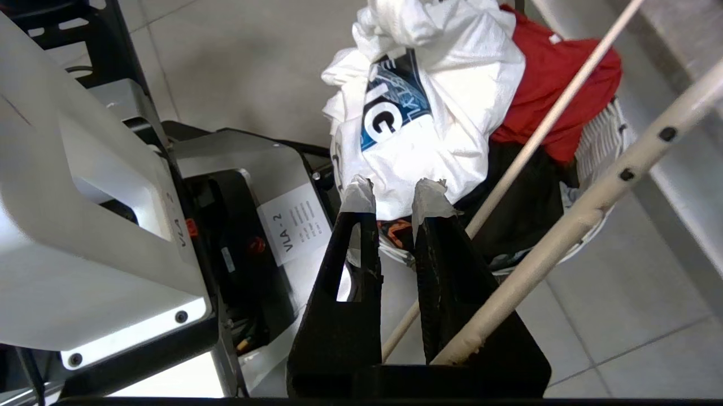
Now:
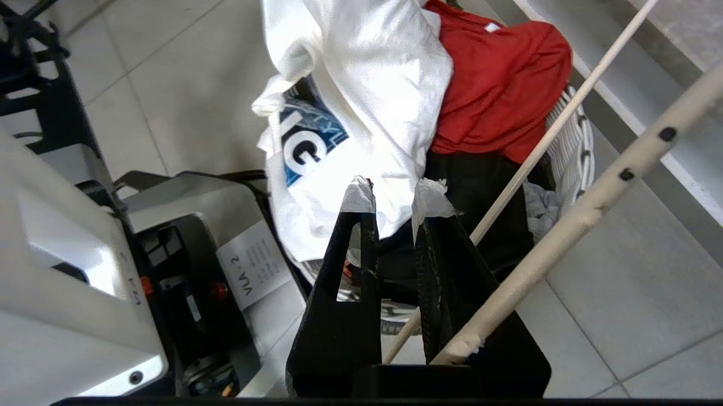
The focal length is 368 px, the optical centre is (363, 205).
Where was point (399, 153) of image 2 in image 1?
[477, 134]
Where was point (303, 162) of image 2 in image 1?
[380, 131]
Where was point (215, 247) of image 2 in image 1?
[257, 204]
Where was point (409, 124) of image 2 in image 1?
[486, 111]
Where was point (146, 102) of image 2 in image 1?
[166, 57]
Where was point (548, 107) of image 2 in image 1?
[594, 115]
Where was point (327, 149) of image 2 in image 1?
[403, 122]
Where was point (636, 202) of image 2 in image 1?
[625, 213]
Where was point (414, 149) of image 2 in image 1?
[485, 132]
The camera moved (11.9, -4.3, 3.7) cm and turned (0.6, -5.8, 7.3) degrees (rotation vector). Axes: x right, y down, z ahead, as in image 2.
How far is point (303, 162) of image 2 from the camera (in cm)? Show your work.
Same point in image 1: (380, 131)
Lens distortion: small
Without the rotation = (380, 131) rotated by (-0.6, 5.8, -7.3) degrees = (408, 130)
Disparity in x = 408 - 303 = 105 px
Pixels from centre = 408 - 363 = 45 px
Depth = (focal length * move right - pixels from centre * move ahead) / disparity = (368 * 11.9 - 45 * 3.7) / 105 = (4379.2 - 166.5) / 105 = 4212.7 / 105 = 40.1 cm
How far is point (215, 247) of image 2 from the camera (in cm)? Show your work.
Same point in image 1: (257, 204)
Lens distortion: small
Without the rotation = (257, 204) rotated by (-0.6, 5.8, -7.3) degrees = (297, 219)
Disparity in x = 297 - 215 = 82 px
Pixels from centre = 297 - 363 = -66 px
Depth = (focal length * move right - pixels from centre * move ahead) / disparity = (368 * 11.9 - (-66) * 3.7) / 82 = (4379.2 - (-244.2)) / 82 = 4623.4 / 82 = 56.4 cm
